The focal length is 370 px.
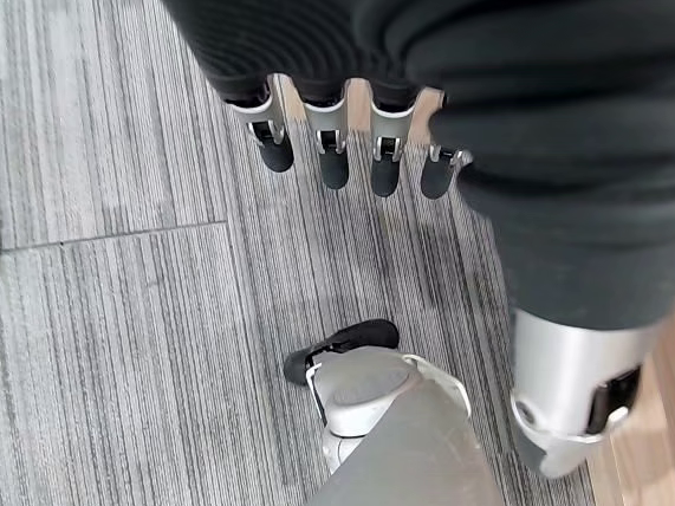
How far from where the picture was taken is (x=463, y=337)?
58.8 cm

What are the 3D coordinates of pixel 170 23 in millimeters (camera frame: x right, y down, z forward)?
(-260, -360, 626)

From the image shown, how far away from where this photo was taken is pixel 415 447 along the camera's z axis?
0.491 feet

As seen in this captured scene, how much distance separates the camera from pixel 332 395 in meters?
0.270

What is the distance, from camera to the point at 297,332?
1.833 ft

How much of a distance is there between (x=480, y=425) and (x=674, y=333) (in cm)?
35.2

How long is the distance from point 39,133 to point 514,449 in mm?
873

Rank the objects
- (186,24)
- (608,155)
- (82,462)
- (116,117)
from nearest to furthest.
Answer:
(608,155) < (186,24) < (82,462) < (116,117)

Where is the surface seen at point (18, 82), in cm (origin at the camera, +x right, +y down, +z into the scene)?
(-46.4, -24.8, 58.3)

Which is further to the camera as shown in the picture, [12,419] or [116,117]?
[116,117]

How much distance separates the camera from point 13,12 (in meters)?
0.599

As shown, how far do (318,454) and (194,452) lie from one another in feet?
0.569

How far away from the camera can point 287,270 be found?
0.574 m

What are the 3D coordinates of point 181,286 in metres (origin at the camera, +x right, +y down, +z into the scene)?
(-0.227, 0.051, 0.555)

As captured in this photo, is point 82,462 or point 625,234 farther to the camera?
point 82,462

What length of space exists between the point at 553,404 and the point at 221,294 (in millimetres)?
535

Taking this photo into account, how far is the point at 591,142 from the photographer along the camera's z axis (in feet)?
0.158

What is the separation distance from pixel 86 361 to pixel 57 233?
0.607ft

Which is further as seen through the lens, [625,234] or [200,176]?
[200,176]

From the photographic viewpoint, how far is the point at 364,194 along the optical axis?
0.608m

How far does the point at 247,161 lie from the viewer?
0.597 metres

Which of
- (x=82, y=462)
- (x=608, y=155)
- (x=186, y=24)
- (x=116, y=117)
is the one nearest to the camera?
(x=608, y=155)

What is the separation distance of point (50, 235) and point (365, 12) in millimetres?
635
